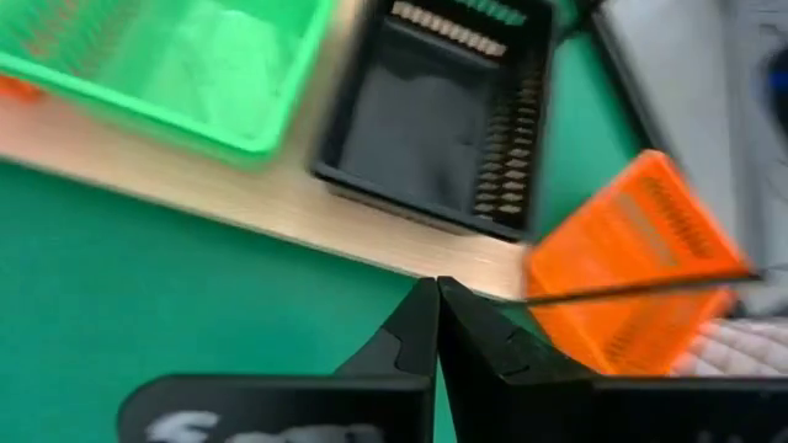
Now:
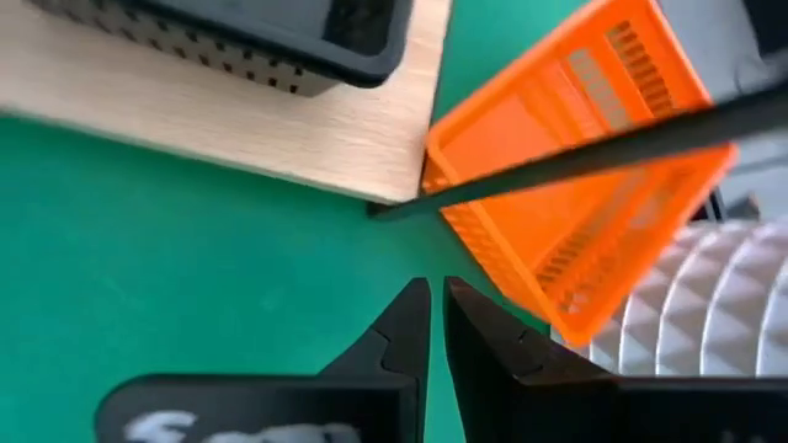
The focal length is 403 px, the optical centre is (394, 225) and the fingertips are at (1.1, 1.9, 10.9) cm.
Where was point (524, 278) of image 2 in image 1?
[595, 355]
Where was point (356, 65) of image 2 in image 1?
[501, 232]
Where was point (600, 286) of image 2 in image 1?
[648, 362]
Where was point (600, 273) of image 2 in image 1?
[647, 355]
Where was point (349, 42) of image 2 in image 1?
[496, 220]
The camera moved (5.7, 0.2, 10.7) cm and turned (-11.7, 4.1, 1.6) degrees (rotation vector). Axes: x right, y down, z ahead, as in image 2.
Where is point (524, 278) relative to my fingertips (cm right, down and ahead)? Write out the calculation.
Same point in image 1: (595, 355)
Lens distortion: small, but there's too little parallax to triangulate reliably
Depth by eye ≈ 16.4 cm
Right of the camera = (x - centre x) × depth / focal length = (524 - 394) × 16.4 / 403 = 5.3 cm
Down from the camera = (y - centre y) × depth / focal length = (278 - 225) × 16.4 / 403 = 2.2 cm
Offset = (right, down, depth) - fingertips = (5.3, 2.2, 16.4) - (1.1, 1.9, 10.9) = (4.2, 0.3, 5.5) cm
Between the fingers? no
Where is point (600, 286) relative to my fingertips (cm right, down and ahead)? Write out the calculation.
Same point in image 1: (648, 362)
Lens distortion: small, but there's too little parallax to triangulate reliably
Depth by eye ≈ 18.2 cm
Right of the camera = (x - centre x) × depth / focal length = (600 - 394) × 18.2 / 403 = 9.3 cm
Down from the camera = (y - centre y) × depth / focal length = (286 - 225) × 18.2 / 403 = 2.8 cm
Offset = (right, down, depth) - fingertips = (9.3, 2.8, 18.2) - (1.1, 1.9, 10.9) = (8.2, 0.9, 7.3) cm
Between the fingers? no
